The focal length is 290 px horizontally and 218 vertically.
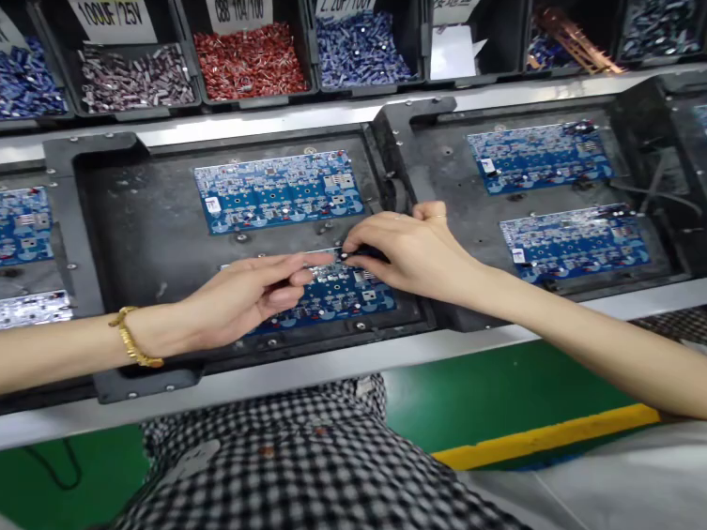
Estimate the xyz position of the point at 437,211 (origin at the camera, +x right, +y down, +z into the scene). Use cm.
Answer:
(6.6, -6.0, 26.9)

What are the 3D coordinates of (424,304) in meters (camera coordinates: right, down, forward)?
(0.066, 0.052, 0.321)

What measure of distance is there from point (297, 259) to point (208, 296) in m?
0.080

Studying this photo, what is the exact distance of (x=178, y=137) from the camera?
0.256m

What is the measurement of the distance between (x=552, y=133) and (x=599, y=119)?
7.2 cm

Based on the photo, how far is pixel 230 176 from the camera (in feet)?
0.907

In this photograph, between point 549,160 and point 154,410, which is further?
point 549,160

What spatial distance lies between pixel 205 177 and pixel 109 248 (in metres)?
0.132

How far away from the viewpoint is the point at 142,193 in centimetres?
24.8

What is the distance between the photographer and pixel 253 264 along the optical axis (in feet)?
0.739

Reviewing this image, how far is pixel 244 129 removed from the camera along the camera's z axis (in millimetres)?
280

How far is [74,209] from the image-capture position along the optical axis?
0.635ft

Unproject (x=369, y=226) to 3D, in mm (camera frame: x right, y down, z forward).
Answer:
(11, -43, 259)

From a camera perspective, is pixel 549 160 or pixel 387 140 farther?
pixel 549 160

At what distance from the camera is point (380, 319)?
1.029 ft

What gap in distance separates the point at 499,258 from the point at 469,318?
0.370 ft

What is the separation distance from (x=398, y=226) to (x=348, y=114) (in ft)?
0.616

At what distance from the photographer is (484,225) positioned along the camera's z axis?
1.181ft

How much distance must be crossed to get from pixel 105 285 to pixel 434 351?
338 mm

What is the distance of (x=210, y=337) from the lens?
18.5 centimetres
